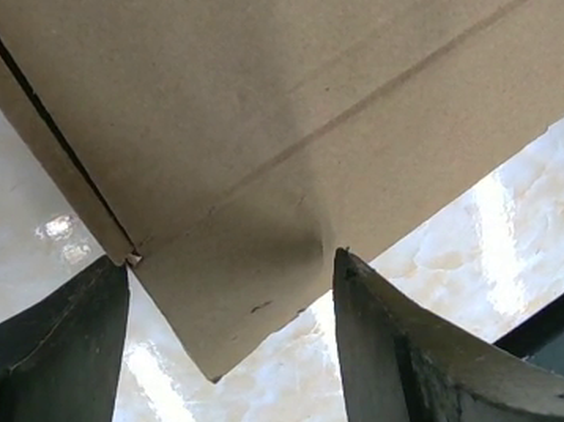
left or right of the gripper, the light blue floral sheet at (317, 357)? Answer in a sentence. No light blue floral sheet in view, so I can't say.
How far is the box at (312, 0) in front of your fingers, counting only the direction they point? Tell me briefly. Looks like 24 millimeters.
